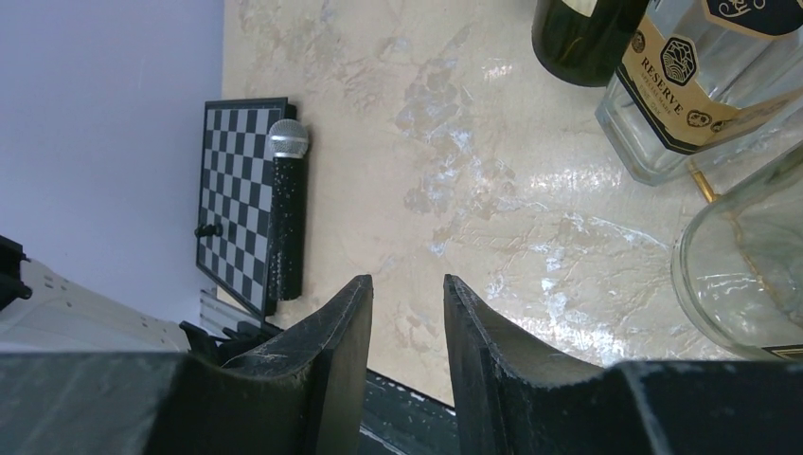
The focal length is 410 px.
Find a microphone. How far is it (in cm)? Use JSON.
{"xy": [288, 137], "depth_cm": 50.4}
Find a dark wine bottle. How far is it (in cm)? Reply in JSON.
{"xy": [583, 28], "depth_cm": 21.1}
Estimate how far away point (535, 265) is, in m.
0.313
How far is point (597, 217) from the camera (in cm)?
28.0
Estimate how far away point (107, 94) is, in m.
0.690
